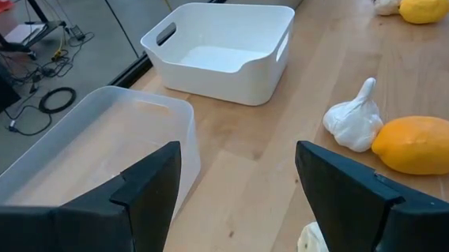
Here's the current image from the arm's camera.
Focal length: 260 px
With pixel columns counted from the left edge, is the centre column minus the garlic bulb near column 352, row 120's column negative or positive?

Negative

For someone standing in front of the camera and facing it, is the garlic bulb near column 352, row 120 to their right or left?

Left

